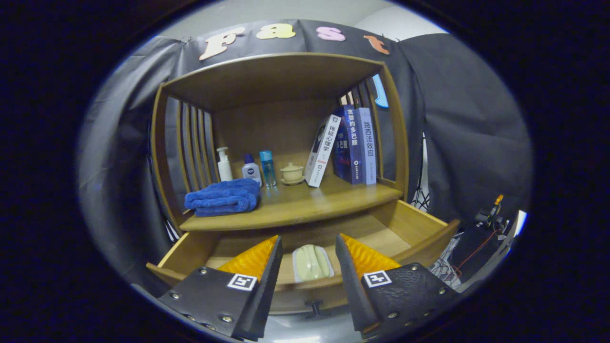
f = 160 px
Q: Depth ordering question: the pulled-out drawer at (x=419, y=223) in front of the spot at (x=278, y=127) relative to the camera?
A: Yes.
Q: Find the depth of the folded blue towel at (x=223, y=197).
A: Roughly 30.0 centimeters from the viewpoint.
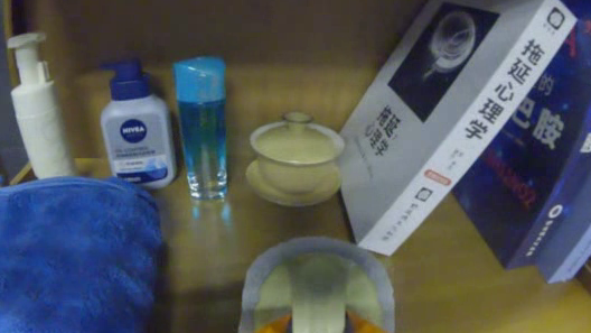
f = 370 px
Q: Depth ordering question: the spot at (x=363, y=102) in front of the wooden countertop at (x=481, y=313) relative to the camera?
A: No.
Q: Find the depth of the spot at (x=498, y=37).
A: Roughly 20.7 centimeters from the viewpoint.
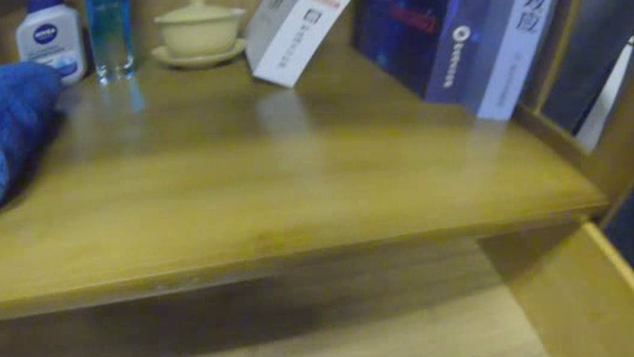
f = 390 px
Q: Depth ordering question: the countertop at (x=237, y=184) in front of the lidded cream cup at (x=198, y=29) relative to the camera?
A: Yes.
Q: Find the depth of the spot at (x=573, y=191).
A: Roughly 22.2 centimeters from the viewpoint.
